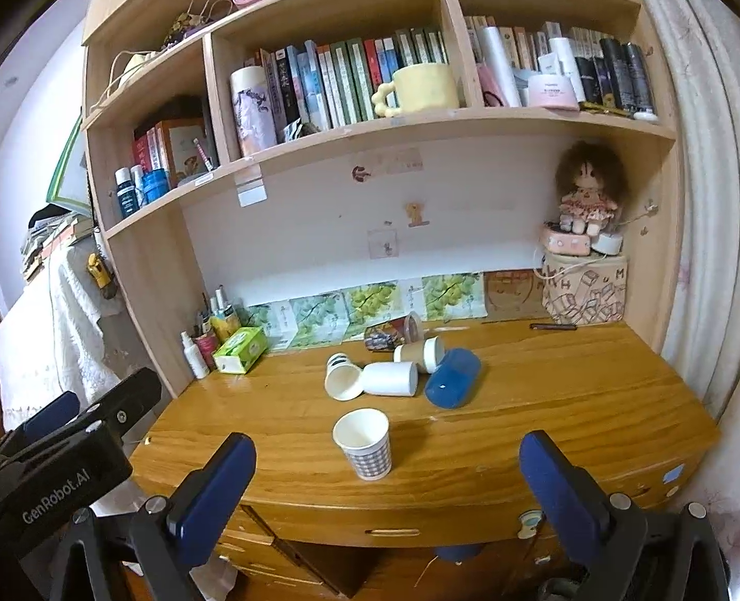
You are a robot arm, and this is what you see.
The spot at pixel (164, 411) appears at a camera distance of 64 cm.
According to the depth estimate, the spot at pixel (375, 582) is 74 cm from the camera.
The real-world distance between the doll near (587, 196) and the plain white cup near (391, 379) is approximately 57 cm.
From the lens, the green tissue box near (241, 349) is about 72 cm away.
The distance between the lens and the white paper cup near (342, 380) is 56 cm.
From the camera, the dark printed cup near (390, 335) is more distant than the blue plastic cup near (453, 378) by 17 cm.
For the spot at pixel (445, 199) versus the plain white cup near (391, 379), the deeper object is the spot at pixel (445, 199).
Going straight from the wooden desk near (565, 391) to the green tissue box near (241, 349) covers 70 cm.
